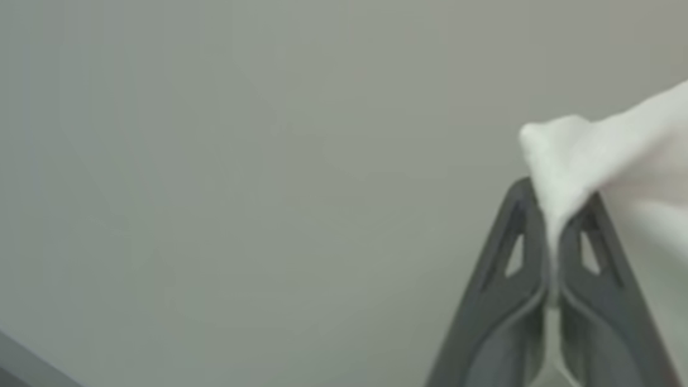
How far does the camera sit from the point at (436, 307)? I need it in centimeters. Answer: Approximately 58.8 centimeters.
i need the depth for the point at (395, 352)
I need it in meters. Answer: Approximately 0.613 meters.
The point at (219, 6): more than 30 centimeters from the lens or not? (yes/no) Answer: Yes.
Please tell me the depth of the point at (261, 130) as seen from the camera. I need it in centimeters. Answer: Approximately 48.6 centimeters.
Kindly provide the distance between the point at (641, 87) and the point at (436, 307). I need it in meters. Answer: Approximately 0.277 meters.
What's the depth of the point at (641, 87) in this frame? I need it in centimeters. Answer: Approximately 47.7 centimeters.
